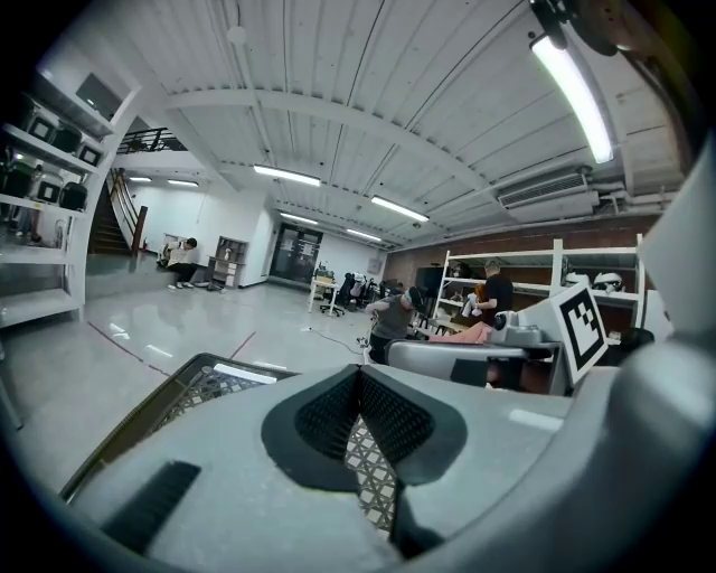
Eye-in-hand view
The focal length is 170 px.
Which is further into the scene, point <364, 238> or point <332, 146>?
point <364, 238>

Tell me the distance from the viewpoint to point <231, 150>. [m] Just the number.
2.36

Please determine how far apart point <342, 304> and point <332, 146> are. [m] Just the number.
4.03

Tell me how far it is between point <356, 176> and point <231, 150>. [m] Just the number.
2.64

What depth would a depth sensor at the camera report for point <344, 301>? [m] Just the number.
5.02

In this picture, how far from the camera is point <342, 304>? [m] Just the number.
5.09

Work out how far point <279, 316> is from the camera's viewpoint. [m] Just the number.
2.99

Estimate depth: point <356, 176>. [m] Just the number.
3.00

